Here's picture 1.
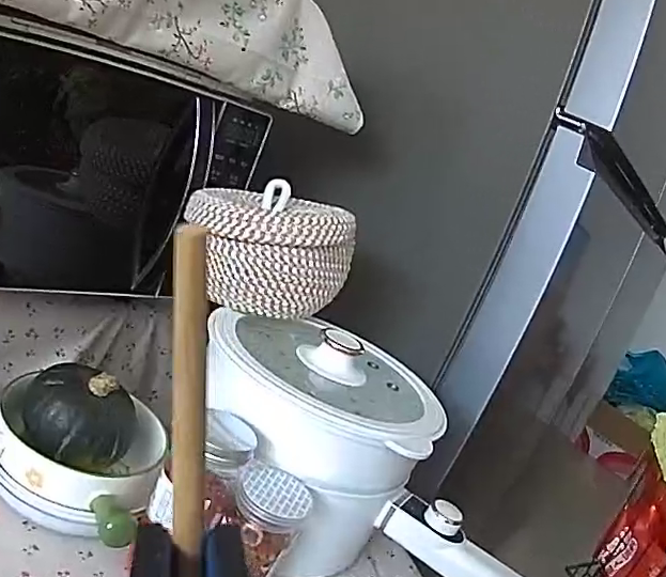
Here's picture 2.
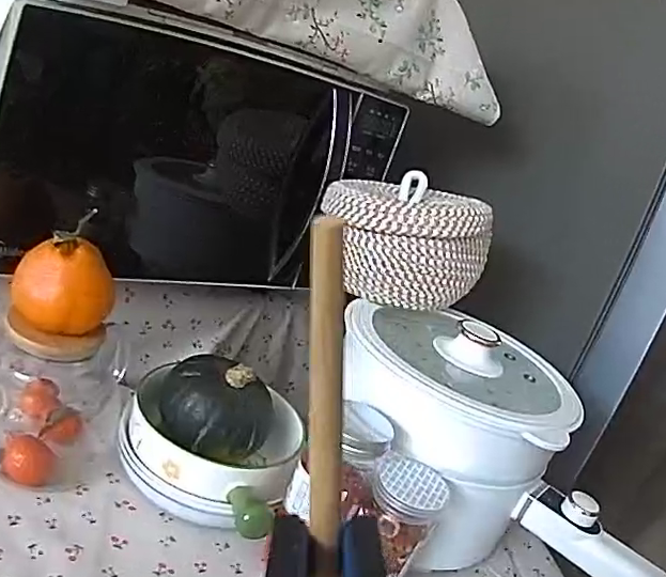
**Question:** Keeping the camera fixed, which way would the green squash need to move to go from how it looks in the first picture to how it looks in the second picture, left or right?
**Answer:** right

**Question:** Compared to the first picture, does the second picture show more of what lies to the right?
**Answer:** no

